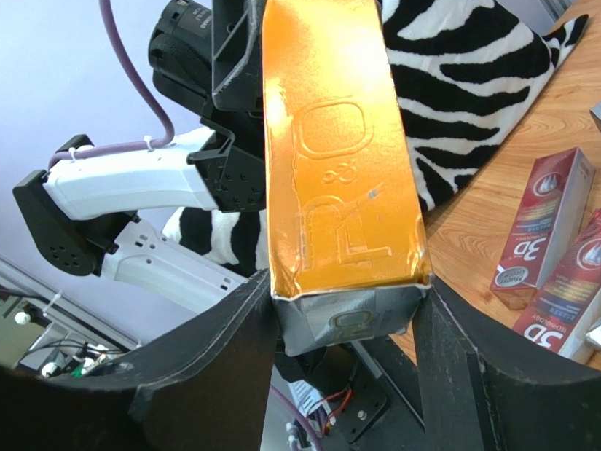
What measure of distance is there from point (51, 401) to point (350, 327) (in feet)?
0.300

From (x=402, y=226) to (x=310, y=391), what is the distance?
595 millimetres

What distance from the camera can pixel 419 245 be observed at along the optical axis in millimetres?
113

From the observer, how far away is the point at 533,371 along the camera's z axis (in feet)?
0.226

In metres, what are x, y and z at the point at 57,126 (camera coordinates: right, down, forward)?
(-0.374, -0.154, 0.764)

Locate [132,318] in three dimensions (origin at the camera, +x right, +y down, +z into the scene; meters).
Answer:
(-0.290, 0.162, 0.849)

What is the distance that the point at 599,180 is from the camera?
505mm

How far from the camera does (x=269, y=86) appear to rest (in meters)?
0.141

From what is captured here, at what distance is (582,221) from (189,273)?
43.7 cm

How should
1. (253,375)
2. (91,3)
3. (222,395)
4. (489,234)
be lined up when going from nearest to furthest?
(222,395) → (253,375) → (489,234) → (91,3)

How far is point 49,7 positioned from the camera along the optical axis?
2.382ft

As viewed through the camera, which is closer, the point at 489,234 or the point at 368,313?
the point at 368,313

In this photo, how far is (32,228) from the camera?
0.493m

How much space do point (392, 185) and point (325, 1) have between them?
7.4 centimetres

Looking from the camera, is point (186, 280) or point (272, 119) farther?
point (186, 280)

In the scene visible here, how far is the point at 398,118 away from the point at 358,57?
2.6cm

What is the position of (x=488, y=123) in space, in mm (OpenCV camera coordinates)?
(287, -156, 693)

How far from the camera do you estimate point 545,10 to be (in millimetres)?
886

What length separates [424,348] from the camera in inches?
4.70

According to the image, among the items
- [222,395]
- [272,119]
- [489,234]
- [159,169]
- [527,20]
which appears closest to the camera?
[222,395]

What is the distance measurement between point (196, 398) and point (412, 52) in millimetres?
689

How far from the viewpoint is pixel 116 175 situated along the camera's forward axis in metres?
0.433

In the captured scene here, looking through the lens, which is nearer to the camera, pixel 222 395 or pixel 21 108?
pixel 222 395
